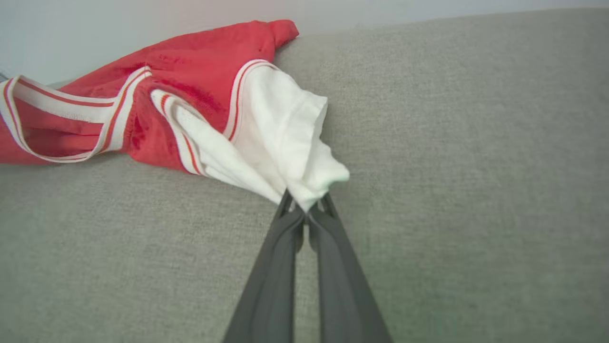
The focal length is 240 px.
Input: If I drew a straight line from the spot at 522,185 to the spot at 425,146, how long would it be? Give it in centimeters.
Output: 5.4 cm
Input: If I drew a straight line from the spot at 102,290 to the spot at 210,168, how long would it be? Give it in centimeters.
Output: 9.8 cm
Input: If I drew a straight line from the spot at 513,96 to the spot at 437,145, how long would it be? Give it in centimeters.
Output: 7.3 cm
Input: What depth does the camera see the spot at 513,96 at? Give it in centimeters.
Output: 15.6 cm
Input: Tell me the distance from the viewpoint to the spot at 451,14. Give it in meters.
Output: 0.366 m
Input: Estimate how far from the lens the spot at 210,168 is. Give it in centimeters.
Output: 14.5 cm
